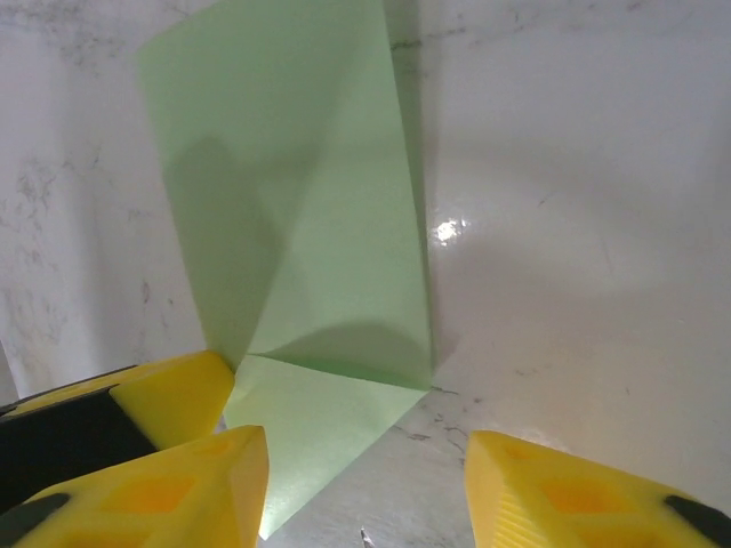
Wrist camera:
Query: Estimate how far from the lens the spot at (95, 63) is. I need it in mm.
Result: Roughly 200 mm.
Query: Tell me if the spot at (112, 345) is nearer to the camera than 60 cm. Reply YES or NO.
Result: YES
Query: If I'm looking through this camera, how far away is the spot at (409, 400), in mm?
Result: It's about 122 mm away.
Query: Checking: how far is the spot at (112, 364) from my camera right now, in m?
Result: It's roughly 0.282 m from the lens.
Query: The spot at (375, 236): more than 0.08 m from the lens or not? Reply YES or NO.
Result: YES
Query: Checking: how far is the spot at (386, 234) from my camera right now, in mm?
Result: 114 mm from the camera.
